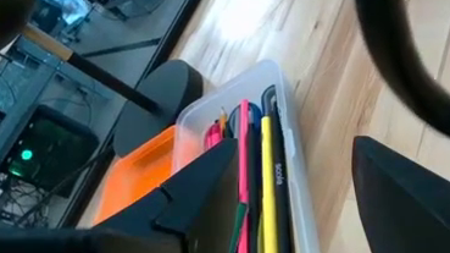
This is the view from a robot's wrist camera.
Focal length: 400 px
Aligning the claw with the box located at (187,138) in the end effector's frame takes 9 cm left and 14 cm down.
